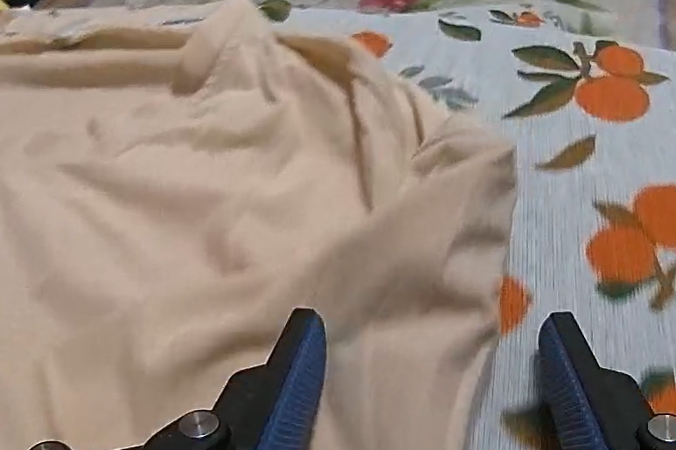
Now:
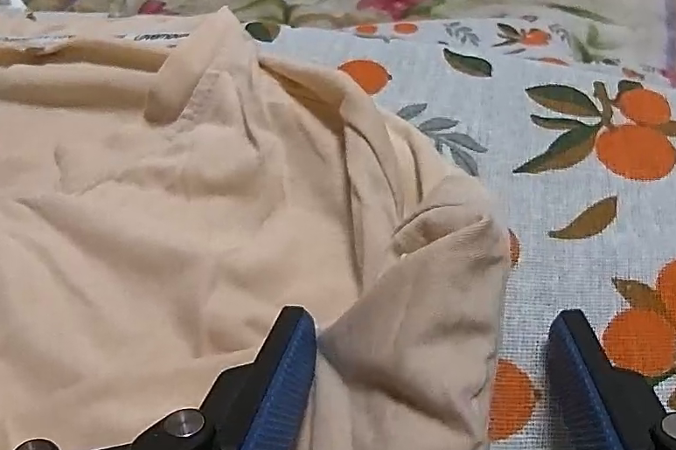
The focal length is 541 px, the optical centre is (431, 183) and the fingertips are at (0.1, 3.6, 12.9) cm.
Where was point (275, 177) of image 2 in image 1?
[292, 128]
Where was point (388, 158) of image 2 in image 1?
[392, 104]
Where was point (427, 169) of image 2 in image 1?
[426, 118]
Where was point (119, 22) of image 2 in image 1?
[140, 12]
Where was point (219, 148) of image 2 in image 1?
[241, 108]
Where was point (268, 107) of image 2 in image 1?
[284, 70]
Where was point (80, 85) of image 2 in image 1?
[109, 65]
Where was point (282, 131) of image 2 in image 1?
[296, 89]
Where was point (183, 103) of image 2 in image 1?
[206, 74]
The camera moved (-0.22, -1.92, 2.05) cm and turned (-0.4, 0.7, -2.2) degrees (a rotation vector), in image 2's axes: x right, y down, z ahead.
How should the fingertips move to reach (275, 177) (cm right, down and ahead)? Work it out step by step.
Same point in image 1: (292, 128)
Lens distortion: small
Without the rotation = (292, 128) rotated by (0.4, -0.7, 2.2) degrees = (287, 119)
Parallax in y = 119 - 177 = -58 px
Pixels from centre = 119 - 183 = -64 px
Depth = (focal length * move down - pixels from centre * move ahead) / parallax = (541 * (-1.92) - (-64) * 2.05) / (-58) = (-1038.72 - (-131.2)) / (-58) = -907.52 / (-58) = 15.6 cm
Right of the camera = (x - centre x) * depth / focal length = (275 - 431) * 15.6 / 541 = -4.5 cm
Down from the camera = (y - centre y) * depth / focal length = (177 - 183) * 15.6 / 541 = -0.2 cm
From the fingertips = (right, down, depth) - fingertips = (-4.5, -0.2, 15.6) - (0.1, 3.6, 12.9) = (-4.6, -3.8, 2.7) cm
Between the fingers? no
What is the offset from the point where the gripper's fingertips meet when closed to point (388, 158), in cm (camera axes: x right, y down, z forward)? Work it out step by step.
Same point in image 1: (392, 104)
Lens distortion: small
Without the rotation = (392, 104) rotated by (0.4, -0.7, 2.2) degrees = (388, 98)
Parallax in y = 98 - 158 = -60 px
Pixels from centre = 98 - 183 = -85 px
Depth = (focal length * move down - pixels from centre * move ahead) / parallax = (541 * (-1.92) - (-85) * 2.05) / (-60) = (-1038.72 - (-174.25)) / (-60) = -864.47 / (-60) = 14.4 cm
Right of the camera = (x - centre x) * depth / focal length = (388 - 431) * 14.4 / 541 = -1.1 cm
Down from the camera = (y - centre y) * depth / focal length = (158 - 183) * 14.4 / 541 = -0.7 cm
From the fingertips = (right, down, depth) - fingertips = (-1.1, -0.7, 14.4) - (0.1, 3.6, 12.9) = (-1.2, -4.3, 1.5) cm
Between the fingers? no
